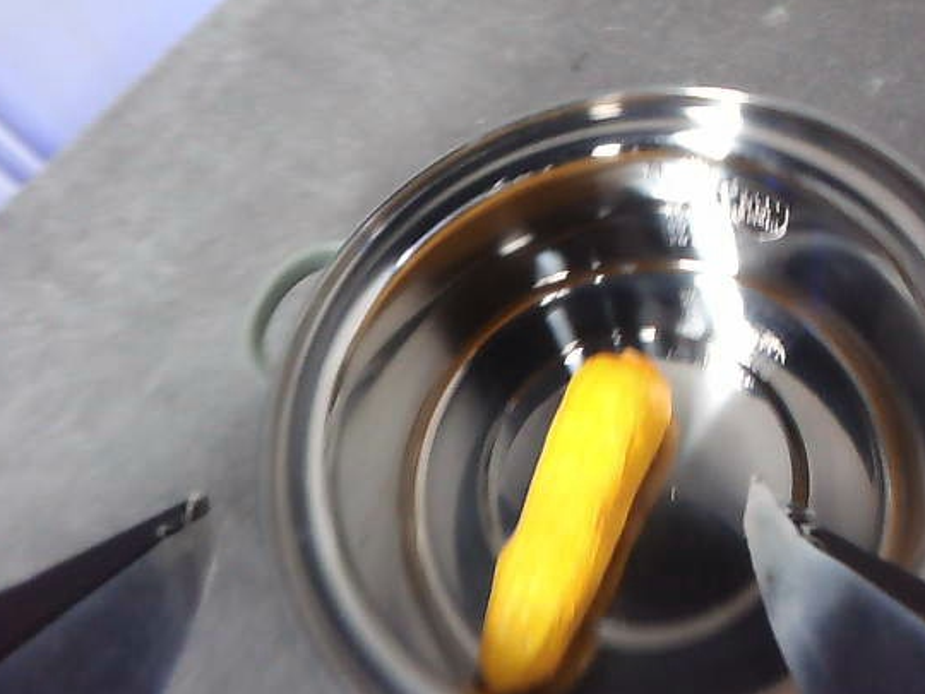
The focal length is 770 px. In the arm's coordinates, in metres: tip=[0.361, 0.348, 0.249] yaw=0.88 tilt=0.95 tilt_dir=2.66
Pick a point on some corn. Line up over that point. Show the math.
Corn: at (586, 508)
Spot straight below the gripper: (615, 691)
Error right in the image ~ -0.001 m
Error up in the image ~ 0.054 m
Image right, in the arm's axes = (cos(yaw), sin(yaw)) = (cos(0.88), sin(0.88)) = (0.637, 0.771)
Image up, in the arm's axes = (-sin(yaw), cos(yaw)) = (-0.771, 0.637)
Move = error right * image right + error up * image up = -0.001 * (0.637, 0.771) + 0.054 * (-0.771, 0.637) = (-0.042, 0.034) m
Goal = tip + move = (0.361, 0.348) + (-0.042, 0.034) = (0.319, 0.382) m
Length of the move = sqrt((-0.042)**2 + 0.034**2) = 0.054 m
Lined up before the move (within 0.02 m)? 0.054 >= 0.02, so no
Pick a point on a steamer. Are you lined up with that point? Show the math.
Steamer: at (357, 372)
Spot straight below the gripper: (615, 691)
Error right in the image ~ -0.082 m
Error up in the image ~ 0.105 m
Image right, in the arm's axes = (cos(yaw), sin(yaw)) = (cos(0.88), sin(0.88)) = (0.637, 0.771)
Image up, in the arm's axes = (-sin(yaw), cos(yaw)) = (-0.771, 0.637)
Move = error right * image right + error up * image up = -0.082 * (0.637, 0.771) + 0.105 * (-0.771, 0.637) = (-0.133, 0.004) m
Goal = tip + move = (0.361, 0.348) + (-0.133, 0.004) = (0.228, 0.352) m
Length of the move = sqrt((-0.133)**2 + 0.004**2) = 0.133 m
Lined up (within 0.02 m)? 0.133 >= 0.02, so no
